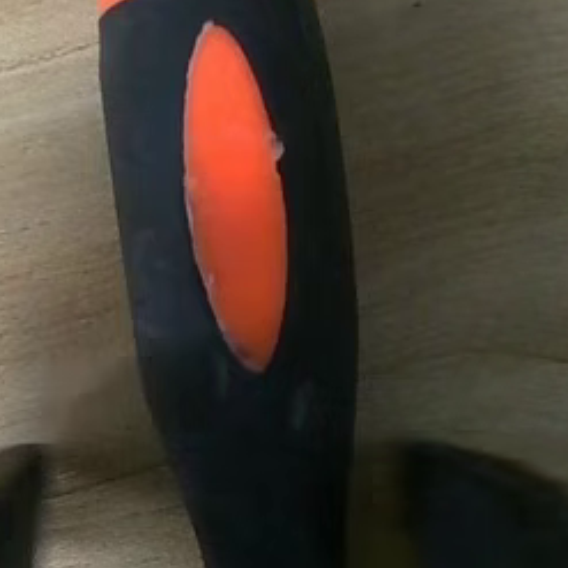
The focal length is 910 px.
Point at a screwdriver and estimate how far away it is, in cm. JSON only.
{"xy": [240, 302], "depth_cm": 9.2}
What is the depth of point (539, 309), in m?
0.108
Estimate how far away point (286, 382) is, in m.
0.093
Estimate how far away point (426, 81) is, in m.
0.107
